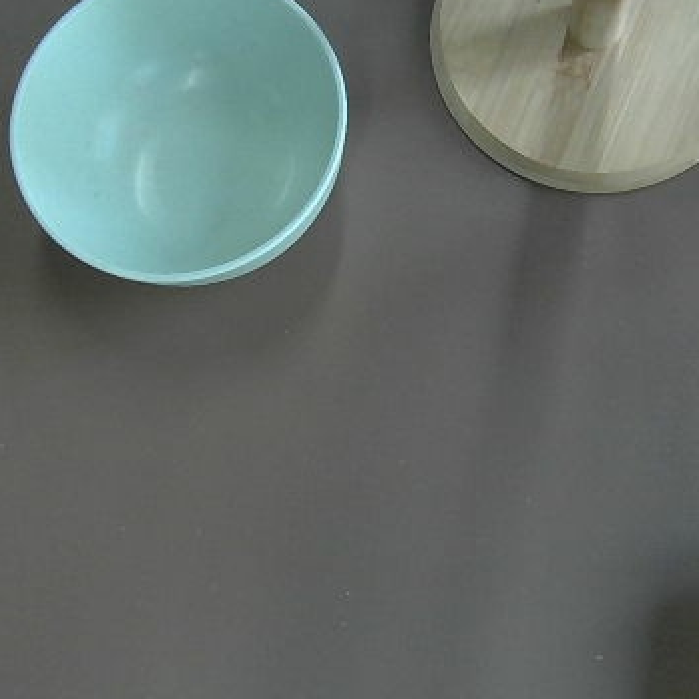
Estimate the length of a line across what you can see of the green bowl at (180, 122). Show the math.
Real size ≈ 13.3 cm
Edges: (10, 114), (344, 135)
Size in the image = √((344 - 10)² + (135 - 114)²) = 335 px
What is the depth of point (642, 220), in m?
0.406
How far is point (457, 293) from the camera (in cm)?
40.3
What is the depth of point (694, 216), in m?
0.405
